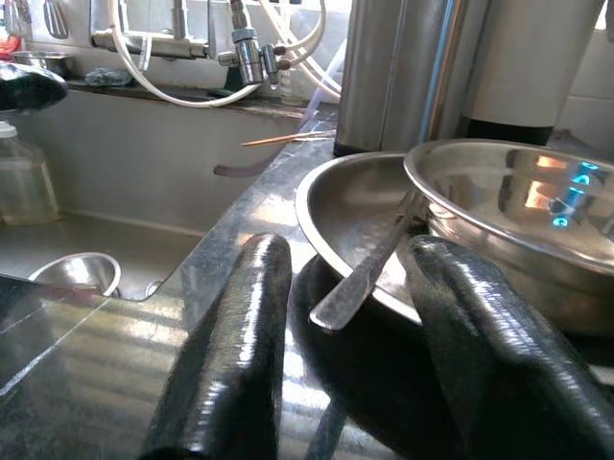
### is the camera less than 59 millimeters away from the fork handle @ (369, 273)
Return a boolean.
False

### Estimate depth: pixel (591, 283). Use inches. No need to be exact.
About 5 inches.

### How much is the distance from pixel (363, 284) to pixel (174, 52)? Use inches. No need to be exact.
I get 21 inches.

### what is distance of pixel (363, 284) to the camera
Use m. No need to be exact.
It's 0.11 meters away.

